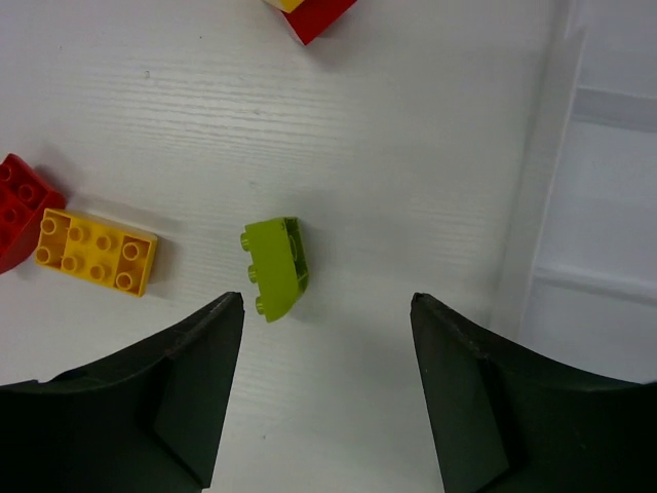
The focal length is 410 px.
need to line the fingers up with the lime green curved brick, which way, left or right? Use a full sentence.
For alignment with the lime green curved brick, the direction of travel is left.
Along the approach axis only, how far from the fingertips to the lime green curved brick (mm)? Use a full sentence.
The approach-axis offset between the TCP and the lime green curved brick is 32 millimeters.
